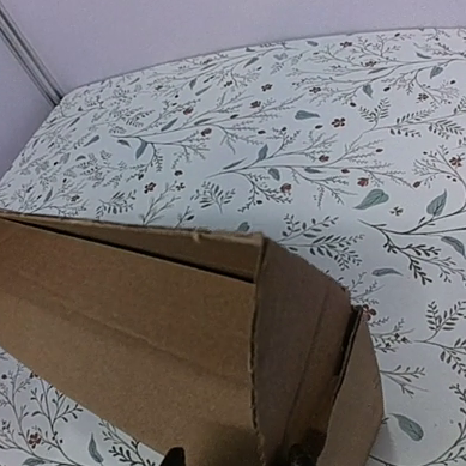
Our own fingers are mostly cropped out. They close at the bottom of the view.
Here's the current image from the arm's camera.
Only counting the approach direction, the sheet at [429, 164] is forward of the fingertip plane by 29.6 cm.
In the plane at right angles to the fingers, the tool must move to align with the sheet by 19.2 cm to the right and 1.5 cm up.
Lining up the fingers on the cardboard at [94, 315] means moving them 5.0 cm to the left and 0.7 cm up.
